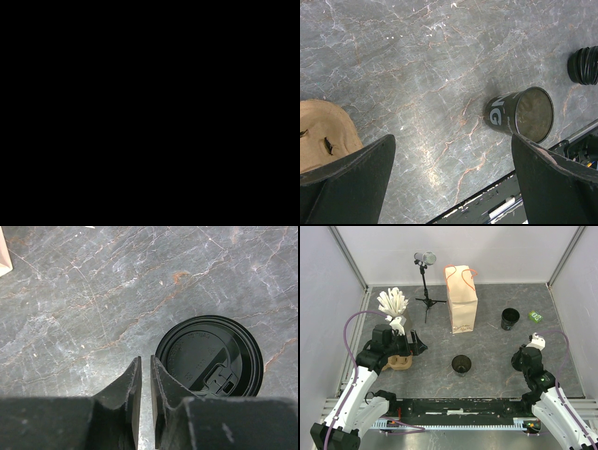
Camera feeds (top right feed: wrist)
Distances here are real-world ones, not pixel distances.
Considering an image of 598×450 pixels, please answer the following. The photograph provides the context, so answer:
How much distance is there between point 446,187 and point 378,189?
24.2cm

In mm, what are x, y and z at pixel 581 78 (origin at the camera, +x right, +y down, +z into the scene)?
(325, -81, 482)

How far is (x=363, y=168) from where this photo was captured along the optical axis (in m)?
0.10

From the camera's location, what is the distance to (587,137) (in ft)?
1.71

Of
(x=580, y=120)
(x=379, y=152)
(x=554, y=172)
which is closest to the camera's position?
(x=554, y=172)

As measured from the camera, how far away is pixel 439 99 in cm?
32.9

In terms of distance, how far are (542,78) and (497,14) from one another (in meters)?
0.18

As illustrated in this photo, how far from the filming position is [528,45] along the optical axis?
0.42m

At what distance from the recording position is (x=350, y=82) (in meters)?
0.27

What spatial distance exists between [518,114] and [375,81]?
8.17 inches

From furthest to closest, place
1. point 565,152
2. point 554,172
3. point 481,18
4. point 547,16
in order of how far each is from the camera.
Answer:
point 565,152
point 547,16
point 481,18
point 554,172

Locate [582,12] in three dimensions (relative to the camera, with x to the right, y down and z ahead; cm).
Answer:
(35.2, -26.0, 51.4)

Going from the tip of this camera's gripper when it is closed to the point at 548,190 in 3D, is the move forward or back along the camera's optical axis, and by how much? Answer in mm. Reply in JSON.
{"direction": "back", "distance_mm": 61}

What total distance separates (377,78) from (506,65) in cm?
24.6

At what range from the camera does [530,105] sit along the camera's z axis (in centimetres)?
29.9

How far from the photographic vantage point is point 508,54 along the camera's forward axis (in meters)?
0.40

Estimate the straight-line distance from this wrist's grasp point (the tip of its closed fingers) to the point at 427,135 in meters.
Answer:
0.18

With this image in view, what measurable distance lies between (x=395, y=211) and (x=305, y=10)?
29.1 cm

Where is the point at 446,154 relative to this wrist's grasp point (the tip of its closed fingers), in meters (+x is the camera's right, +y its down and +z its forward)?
(-0.006, 0.053, 0.190)

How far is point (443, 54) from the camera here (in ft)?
1.08

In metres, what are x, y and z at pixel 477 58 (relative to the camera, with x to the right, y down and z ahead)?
(0.051, -0.097, 0.361)

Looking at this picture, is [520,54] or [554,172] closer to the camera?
[554,172]

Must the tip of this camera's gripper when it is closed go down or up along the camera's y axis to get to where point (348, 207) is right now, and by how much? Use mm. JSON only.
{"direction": "down", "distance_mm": 21}

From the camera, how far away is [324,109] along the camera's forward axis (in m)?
0.19

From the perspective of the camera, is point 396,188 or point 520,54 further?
point 520,54

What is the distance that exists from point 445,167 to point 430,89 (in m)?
0.13

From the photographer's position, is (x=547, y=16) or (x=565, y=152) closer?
(x=547, y=16)
